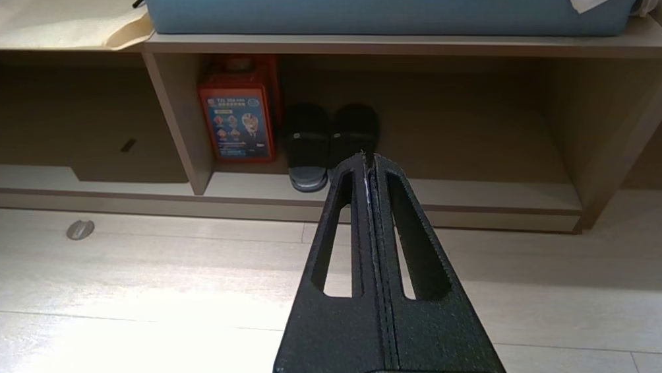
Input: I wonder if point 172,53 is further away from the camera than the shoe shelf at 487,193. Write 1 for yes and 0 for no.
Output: 0
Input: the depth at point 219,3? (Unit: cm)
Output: 62.8 cm
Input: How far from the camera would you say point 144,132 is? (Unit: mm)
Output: 1057 mm
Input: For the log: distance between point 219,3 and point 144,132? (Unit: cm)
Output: 53.8 cm
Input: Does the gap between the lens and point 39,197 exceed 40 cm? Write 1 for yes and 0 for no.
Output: 1
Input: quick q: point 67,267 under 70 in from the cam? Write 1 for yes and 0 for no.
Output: 1
